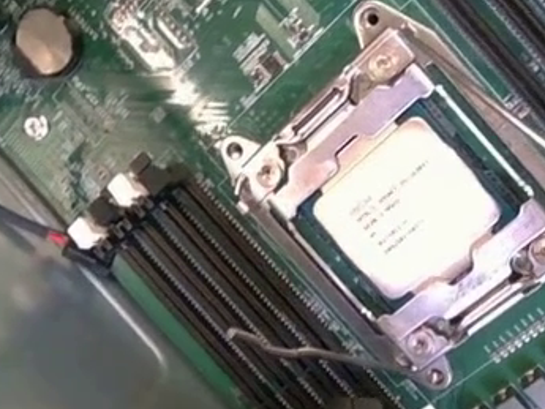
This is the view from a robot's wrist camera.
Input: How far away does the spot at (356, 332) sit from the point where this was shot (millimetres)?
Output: 194 mm.
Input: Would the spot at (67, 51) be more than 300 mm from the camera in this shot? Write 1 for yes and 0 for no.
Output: 0
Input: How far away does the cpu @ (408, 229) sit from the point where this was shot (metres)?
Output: 0.178 m.
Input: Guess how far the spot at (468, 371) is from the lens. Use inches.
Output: 7.4 in.
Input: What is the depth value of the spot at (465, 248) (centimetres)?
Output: 17.5 cm.
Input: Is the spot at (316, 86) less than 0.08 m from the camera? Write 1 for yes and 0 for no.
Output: 0
